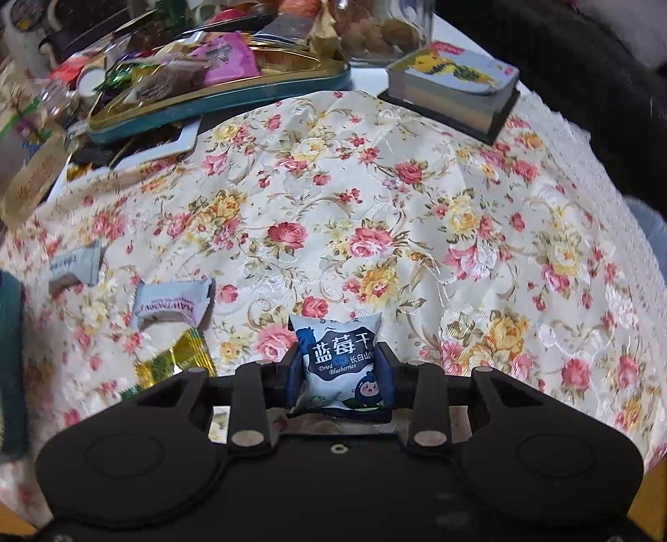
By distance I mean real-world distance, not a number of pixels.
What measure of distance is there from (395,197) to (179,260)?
0.160 meters

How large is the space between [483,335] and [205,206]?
0.700 feet

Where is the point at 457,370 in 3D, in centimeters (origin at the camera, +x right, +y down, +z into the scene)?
(6.3, 5.3, 15.7)

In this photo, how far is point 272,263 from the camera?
19.2 cm

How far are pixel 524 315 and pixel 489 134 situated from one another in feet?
0.563

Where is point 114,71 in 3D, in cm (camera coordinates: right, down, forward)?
(-26.0, -23.2, 22.4)

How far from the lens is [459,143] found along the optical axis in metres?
0.232

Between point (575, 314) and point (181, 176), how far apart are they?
1.072 feet

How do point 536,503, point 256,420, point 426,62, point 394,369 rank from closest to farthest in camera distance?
point 536,503 < point 256,420 < point 394,369 < point 426,62

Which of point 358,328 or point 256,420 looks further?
point 358,328

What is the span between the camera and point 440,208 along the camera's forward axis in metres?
0.210

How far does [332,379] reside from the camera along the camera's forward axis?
12.2 centimetres

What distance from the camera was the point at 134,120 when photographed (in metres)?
0.223

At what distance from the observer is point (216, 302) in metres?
0.181

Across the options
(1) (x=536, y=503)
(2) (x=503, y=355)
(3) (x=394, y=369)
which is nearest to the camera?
(1) (x=536, y=503)

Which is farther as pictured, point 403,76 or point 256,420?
point 403,76

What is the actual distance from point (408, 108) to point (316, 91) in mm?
89

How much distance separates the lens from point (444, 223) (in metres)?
0.204

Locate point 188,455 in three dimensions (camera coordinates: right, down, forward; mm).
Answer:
(-29, 34, 46)

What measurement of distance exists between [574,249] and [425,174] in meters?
0.129

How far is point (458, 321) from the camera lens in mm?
171

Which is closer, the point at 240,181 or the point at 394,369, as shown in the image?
the point at 394,369

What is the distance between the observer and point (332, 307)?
18.0 cm
